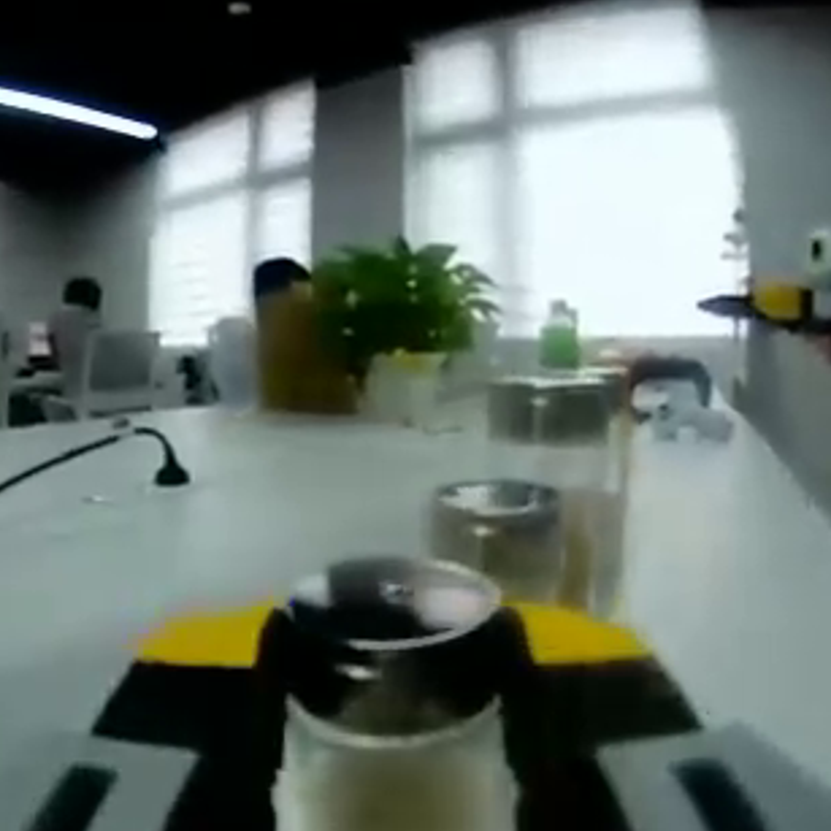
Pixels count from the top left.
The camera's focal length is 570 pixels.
If a slot were cut just big enough for the potted plant near (x=401, y=307) to pass through lying flat, could the metal lid near (x=391, y=653) also pass through it? Answer: yes
To fill a windowsill from end to end, which would you need a greater number of, the metal lid near (x=391, y=653) or the potted plant near (x=401, y=307)? Answer: the metal lid
If this image loads line by line from the top down, which of the potted plant near (x=401, y=307) or the metal lid near (x=391, y=653) appears on screen first? Answer: the potted plant
